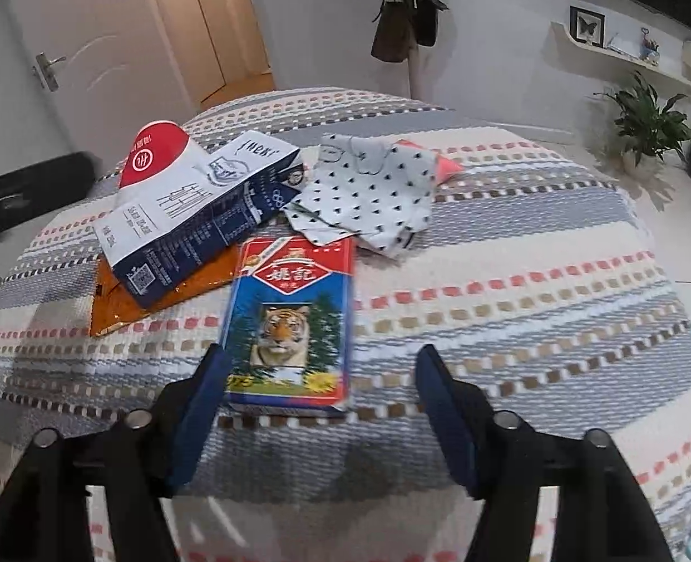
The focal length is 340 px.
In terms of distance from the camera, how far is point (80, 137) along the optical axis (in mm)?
1116

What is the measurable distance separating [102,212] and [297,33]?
151.8 cm

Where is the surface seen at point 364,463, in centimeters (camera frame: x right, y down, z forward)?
(0.8, 7.4, 12.5)

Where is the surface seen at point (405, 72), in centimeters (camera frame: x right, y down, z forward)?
(29.5, -96.9, 137.8)

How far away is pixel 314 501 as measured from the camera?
0.386 feet

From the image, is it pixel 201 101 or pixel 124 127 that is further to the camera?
pixel 201 101

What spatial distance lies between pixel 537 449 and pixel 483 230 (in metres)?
0.148

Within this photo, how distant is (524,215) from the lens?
0.631 feet

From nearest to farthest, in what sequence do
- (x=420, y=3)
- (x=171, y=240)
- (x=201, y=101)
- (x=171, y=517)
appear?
(x=171, y=517) < (x=171, y=240) < (x=420, y=3) < (x=201, y=101)

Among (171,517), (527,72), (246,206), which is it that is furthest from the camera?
(527,72)

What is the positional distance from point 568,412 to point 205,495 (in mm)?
165

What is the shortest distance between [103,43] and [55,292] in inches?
69.04

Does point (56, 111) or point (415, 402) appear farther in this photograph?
point (56, 111)

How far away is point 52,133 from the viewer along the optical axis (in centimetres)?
97.6

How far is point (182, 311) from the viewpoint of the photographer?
0.178m

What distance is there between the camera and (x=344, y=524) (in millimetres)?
111

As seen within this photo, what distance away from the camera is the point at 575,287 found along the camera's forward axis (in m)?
0.159

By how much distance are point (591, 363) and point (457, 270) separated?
0.088 m

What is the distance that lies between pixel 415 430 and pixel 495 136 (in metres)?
0.232

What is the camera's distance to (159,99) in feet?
5.415

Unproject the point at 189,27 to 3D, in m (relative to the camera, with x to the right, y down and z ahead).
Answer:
(-1.265, -2.103, 2.040)

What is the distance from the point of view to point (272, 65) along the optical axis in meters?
1.449

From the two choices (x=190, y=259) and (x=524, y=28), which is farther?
(x=524, y=28)
